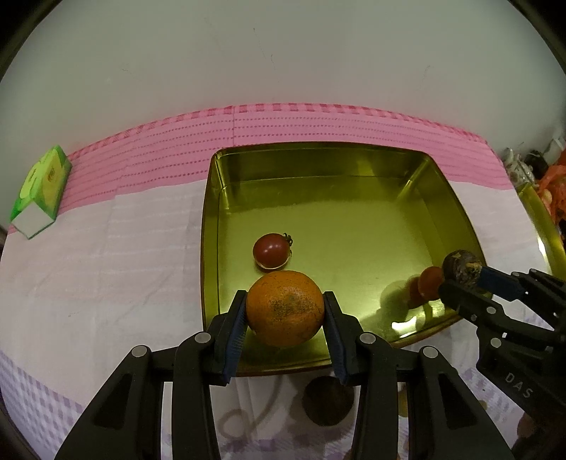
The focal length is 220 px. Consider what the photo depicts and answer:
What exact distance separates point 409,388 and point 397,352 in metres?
0.018

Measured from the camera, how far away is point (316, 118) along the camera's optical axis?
0.284m

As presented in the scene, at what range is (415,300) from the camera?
169mm

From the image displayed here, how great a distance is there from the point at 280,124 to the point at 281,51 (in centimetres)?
11.7

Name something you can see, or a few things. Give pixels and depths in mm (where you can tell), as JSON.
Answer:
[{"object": "dark wrinkled purple-brown fruit", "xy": [462, 269], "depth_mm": 114}, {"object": "square gold tray", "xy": [212, 198]}, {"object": "green tissue box", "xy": [42, 191]}]

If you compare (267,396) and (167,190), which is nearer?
(267,396)

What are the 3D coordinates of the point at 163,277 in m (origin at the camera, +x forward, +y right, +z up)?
(0.169, -0.105, -0.034)

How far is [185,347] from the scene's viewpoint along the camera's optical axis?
6.8 centimetres

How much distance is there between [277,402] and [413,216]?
226mm

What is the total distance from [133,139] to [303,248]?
310 mm

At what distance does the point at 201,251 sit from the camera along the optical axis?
0.420 feet

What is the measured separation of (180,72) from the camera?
0.723 feet

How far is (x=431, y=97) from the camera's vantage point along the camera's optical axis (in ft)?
0.910

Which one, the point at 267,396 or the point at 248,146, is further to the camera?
the point at 248,146

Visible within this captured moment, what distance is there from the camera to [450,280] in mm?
117

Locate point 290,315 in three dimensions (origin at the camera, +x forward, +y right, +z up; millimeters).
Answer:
(95, 3, -35)

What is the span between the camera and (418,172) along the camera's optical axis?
0.216 metres

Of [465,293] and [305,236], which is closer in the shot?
[465,293]
